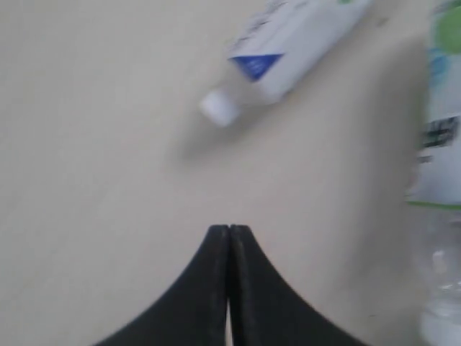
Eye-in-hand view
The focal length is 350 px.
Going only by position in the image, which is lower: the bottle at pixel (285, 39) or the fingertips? the fingertips
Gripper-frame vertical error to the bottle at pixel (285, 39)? 2.4 inches up
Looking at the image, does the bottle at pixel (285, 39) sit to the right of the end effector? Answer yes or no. yes
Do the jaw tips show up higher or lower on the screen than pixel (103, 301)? higher
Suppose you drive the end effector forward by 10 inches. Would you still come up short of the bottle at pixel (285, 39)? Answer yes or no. no
